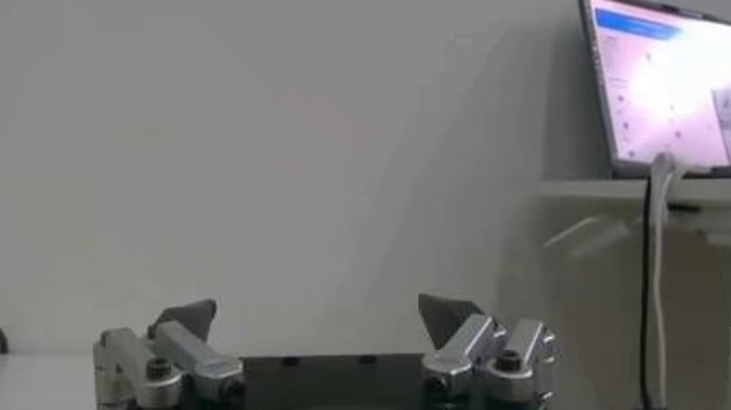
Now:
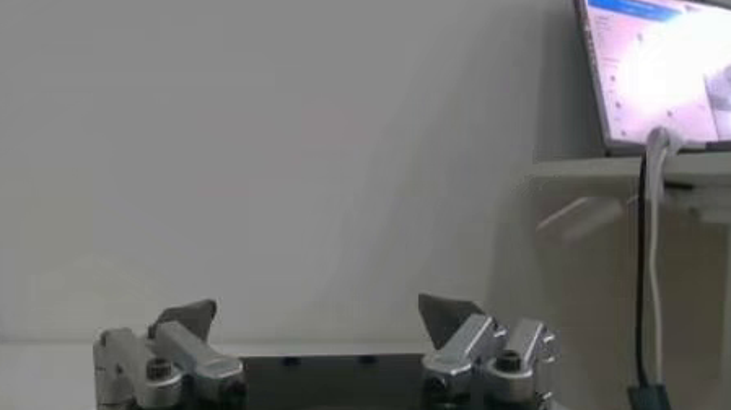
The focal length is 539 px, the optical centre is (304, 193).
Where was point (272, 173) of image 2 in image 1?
[282, 190]
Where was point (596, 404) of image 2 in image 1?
out of view
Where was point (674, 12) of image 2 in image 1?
[683, 31]
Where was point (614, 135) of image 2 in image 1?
[622, 156]
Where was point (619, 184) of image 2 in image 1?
[625, 206]
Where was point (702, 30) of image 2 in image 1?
[711, 48]
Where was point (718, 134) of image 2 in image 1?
[728, 153]
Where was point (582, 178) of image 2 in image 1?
[588, 199]
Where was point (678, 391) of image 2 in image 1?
[686, 409]
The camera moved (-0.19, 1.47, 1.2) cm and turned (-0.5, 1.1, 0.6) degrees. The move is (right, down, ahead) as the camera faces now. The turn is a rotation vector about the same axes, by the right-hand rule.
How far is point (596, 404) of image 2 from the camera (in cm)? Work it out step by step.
Match in image 1: out of view, so can't triangulate
Depth by eye ≈ 84.3 cm
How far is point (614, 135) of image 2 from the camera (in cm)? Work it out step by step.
Match in image 1: (622, 156)
Lens distortion: small
Without the rotation = (622, 156) rotated by (0.5, -1.1, -0.6) degrees = (608, 148)
Parallax in y = 148 - 135 = 13 px
Pixels from centre = 148 - 193 = -45 px
Depth = (focal length * move down - pixels from centre * move ahead) / parallax = (539 * 1.47 - (-45) * 1.2) / 13 = (792.33 - (-54)) / 13 = 846.33 / 13 = 65.1 cm
